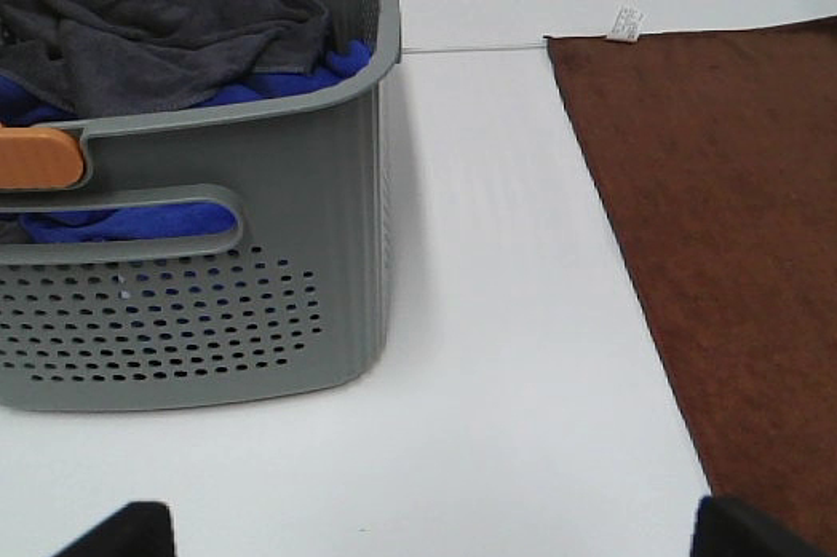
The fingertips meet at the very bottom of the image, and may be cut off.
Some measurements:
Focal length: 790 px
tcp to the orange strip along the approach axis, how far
About 18.8 cm
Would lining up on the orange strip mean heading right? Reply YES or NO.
NO
